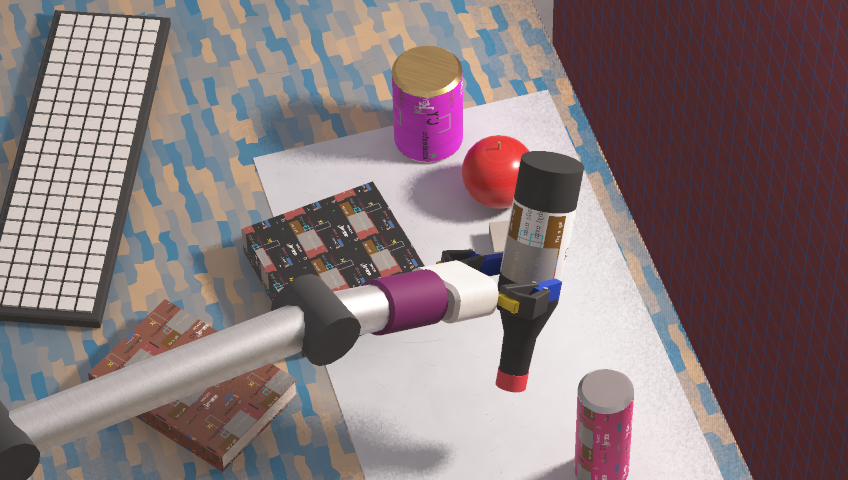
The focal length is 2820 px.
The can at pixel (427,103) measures 0.07 m across.
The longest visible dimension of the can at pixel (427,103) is 0.12 m.
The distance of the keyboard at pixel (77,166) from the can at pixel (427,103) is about 0.38 m.
